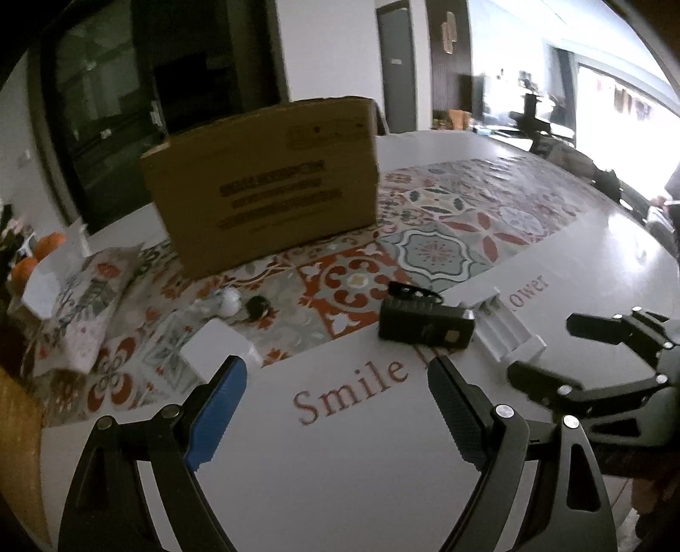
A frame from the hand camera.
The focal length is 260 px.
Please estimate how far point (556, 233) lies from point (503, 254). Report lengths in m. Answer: 0.139 m
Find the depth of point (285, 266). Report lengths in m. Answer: 0.269 m
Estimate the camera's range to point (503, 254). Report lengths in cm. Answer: 25.1 cm
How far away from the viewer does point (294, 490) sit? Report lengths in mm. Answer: 121 mm
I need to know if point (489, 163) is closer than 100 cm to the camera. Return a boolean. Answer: True
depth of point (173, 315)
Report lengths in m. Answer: 0.232 m
